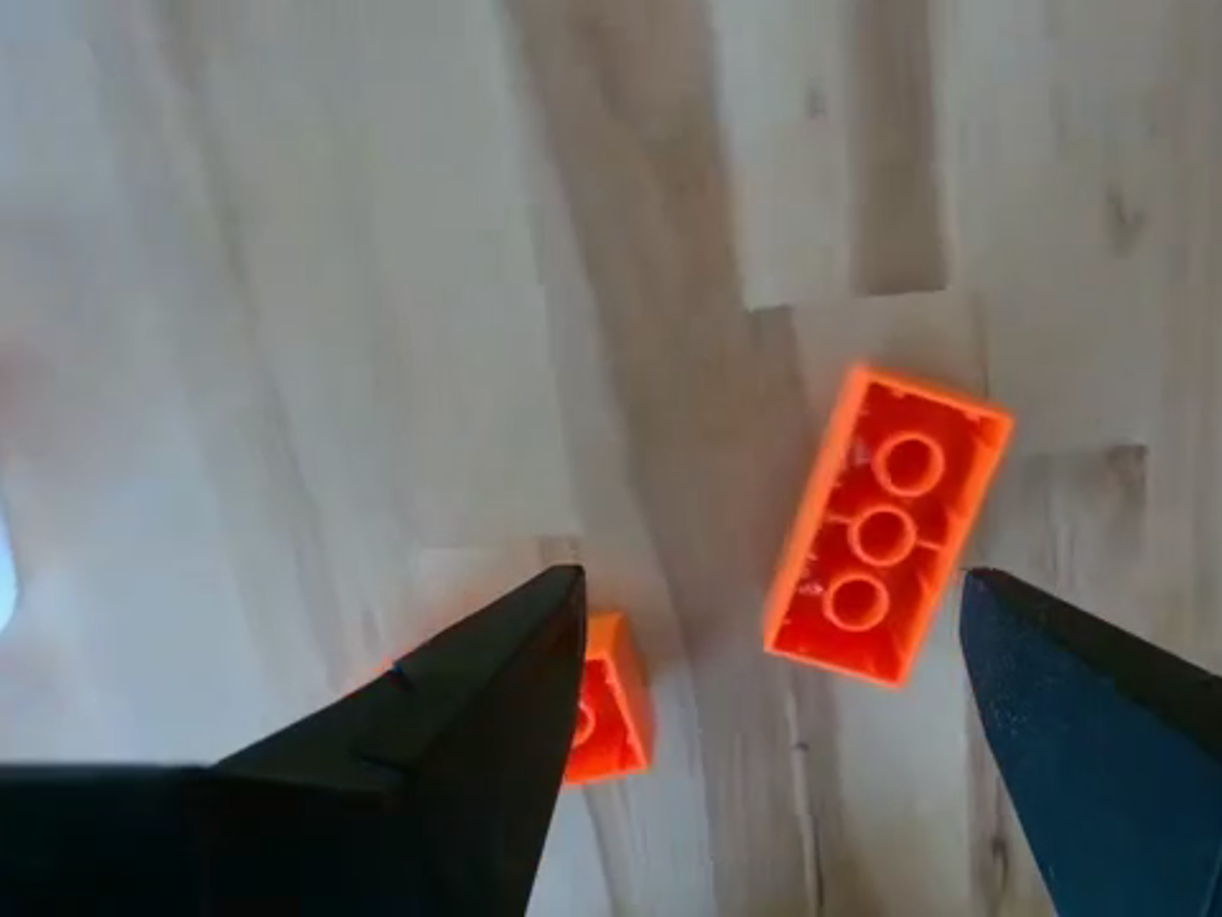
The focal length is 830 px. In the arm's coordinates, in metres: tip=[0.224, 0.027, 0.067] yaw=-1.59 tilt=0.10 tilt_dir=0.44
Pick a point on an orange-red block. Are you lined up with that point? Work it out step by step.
Orange-red block: at (915, 444)
Going straight down, the gripper lands at: (775, 458)
Gap right in the image ≈ 0.029 m
Gap up in the image ≈ 0.008 m
Image right, in the arm's axes = (cos(yaw), sin(yaw)) = (cos(-1.59), sin(-1.59)) = (-0.019, -1.000)
Image up, in the arm's axes = (-sin(yaw), cos(yaw)) = (1.000, -0.019)
Move = gap right × image right + gap up × image up = 0.029 × (-0.019, -1.000) + 0.008 × (1.000, -0.019) = (0.007, -0.029) m
Target = tip + move = (0.224, 0.027) + (0.007, -0.029) = (0.231, -0.002) m
Length of the move = √(0.007² + (-0.029)²) = 0.030 m
Lined up (within 0.02 m)? 0.030 ≥ 0.02, so no
